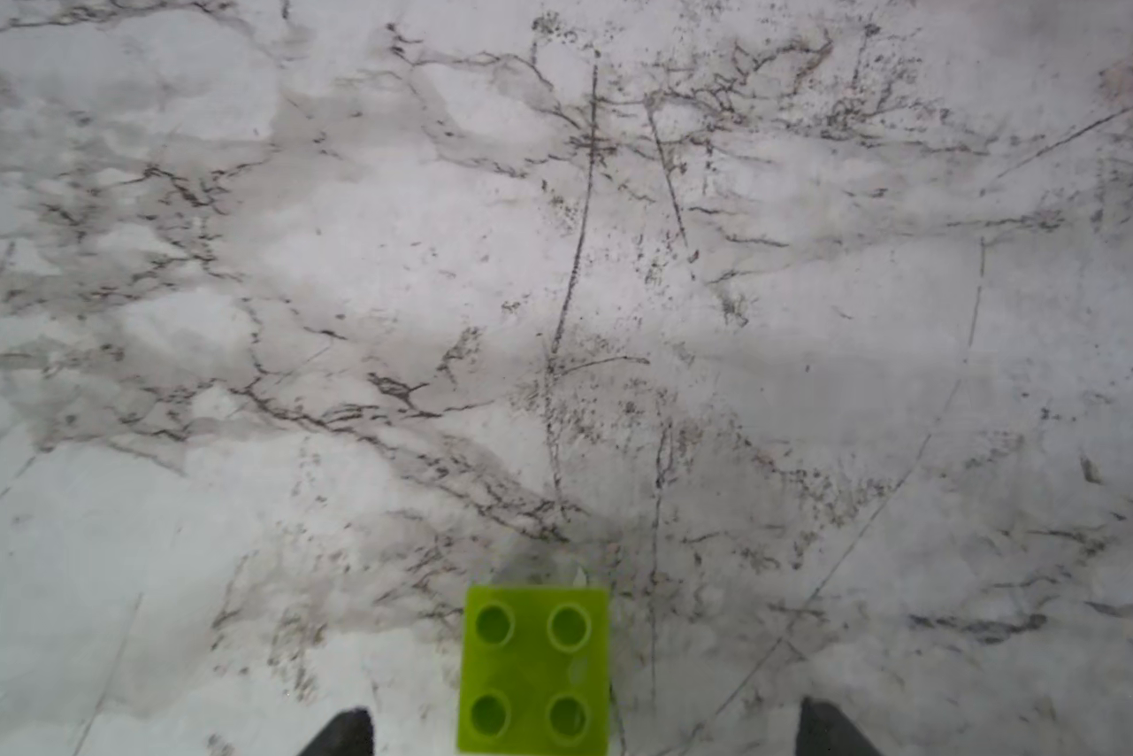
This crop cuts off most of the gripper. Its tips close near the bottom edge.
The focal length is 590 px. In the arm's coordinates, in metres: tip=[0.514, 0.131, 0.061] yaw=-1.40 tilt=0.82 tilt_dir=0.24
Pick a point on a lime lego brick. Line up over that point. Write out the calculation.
Lime lego brick: pixel (533, 651)
Going straight down, the gripper lands at: (594, 729)
Error right in the image ≈ -0.012 m
Error up in the image ≈ 0.013 m
Image right, in the arm's axes = (cos(yaw), sin(yaw)) = (cos(-1.40), sin(-1.40)) = (0.170, -0.985)
Image up, in the arm's axes = (-sin(yaw), cos(yaw)) = (0.985, 0.170)
Move = error right * image right + error up * image up = -0.012 * (0.170, -0.985) + 0.013 * (0.985, 0.170) = (0.011, 0.014) m
New position = tip + move = (0.514, 0.131) + (0.011, 0.014) = (0.525, 0.145) m
Length of the move = sqrt(0.011^2 + 0.014^2) = 0.018 m
Already lined up (within 0.02 m)? 0.018 < 0.02, so yes
